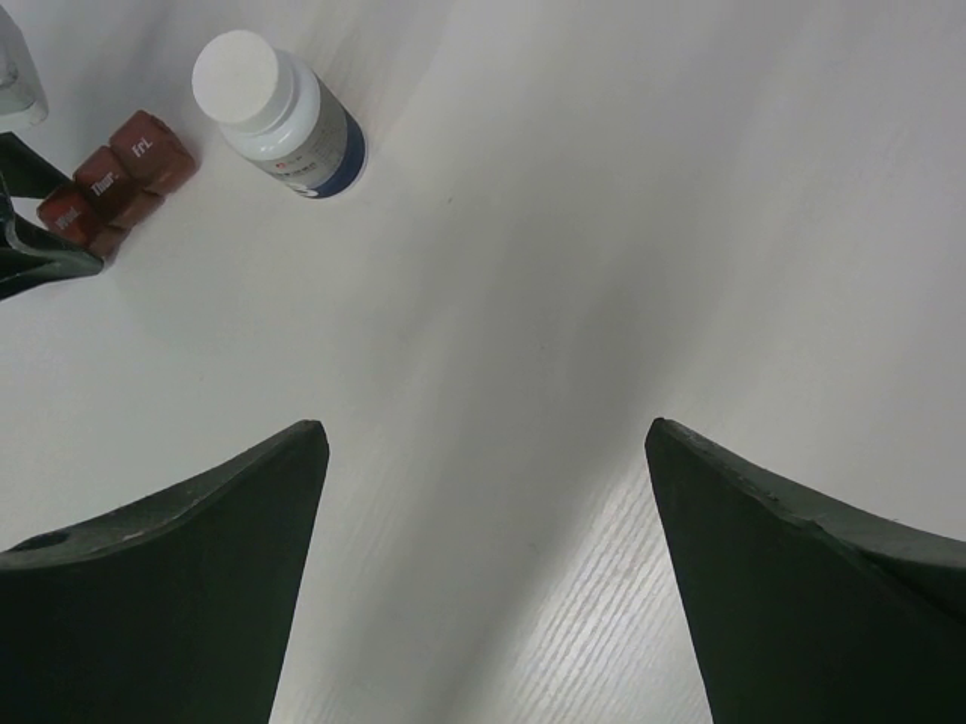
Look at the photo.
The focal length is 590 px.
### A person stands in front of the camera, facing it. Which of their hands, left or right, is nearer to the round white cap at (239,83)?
right

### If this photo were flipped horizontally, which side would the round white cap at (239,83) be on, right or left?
right

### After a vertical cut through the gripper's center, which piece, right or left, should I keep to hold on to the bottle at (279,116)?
left

